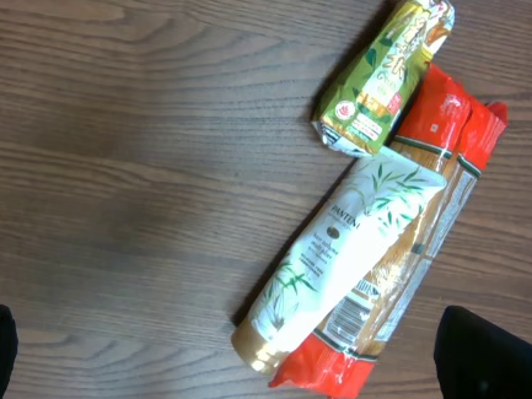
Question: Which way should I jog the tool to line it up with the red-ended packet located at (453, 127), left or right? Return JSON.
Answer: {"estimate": "right"}

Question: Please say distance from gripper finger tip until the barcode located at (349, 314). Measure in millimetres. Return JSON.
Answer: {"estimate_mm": 266}

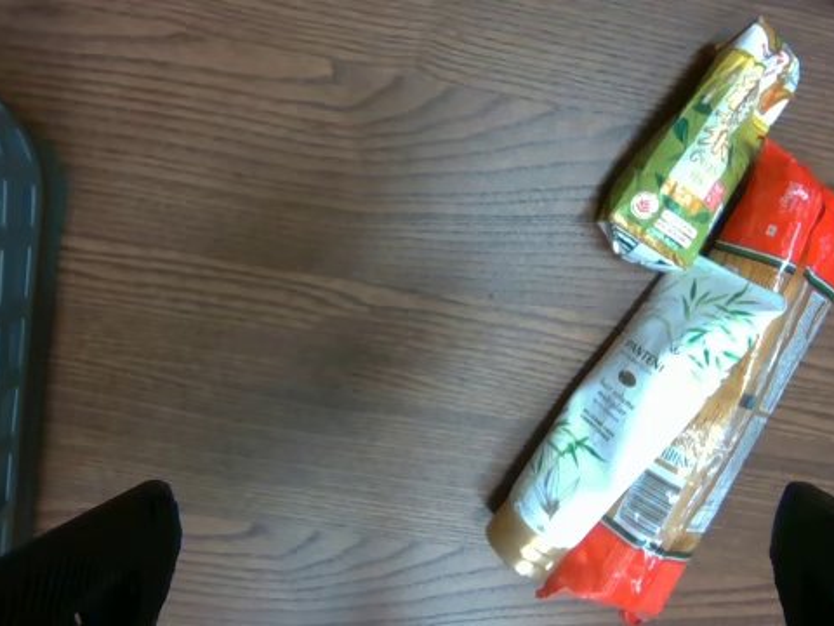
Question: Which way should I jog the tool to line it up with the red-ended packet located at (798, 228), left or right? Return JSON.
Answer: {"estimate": "right"}

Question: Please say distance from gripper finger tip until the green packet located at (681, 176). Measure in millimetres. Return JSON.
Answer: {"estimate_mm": 259}

